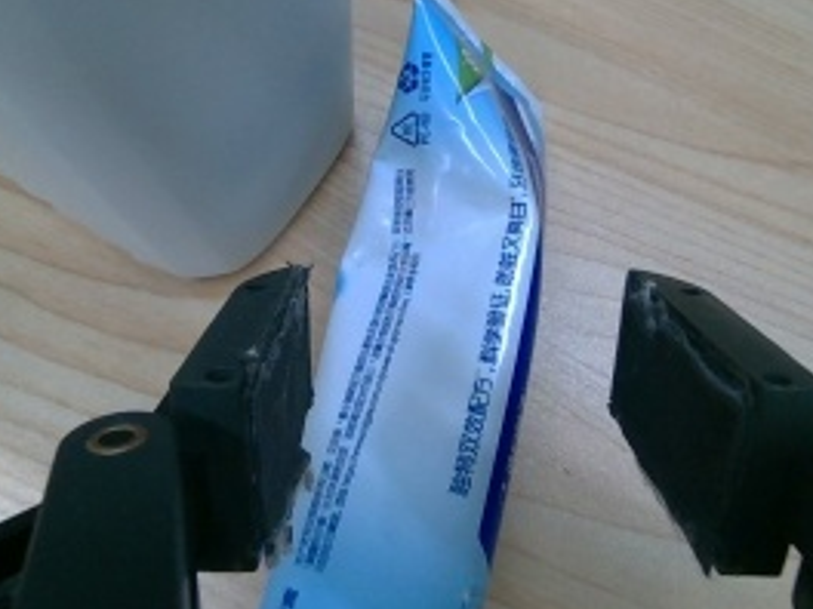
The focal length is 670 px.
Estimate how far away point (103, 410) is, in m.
0.155
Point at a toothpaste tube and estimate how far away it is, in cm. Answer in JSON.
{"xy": [374, 595], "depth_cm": 11.4}
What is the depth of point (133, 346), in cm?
16.0
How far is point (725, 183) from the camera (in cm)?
17.8
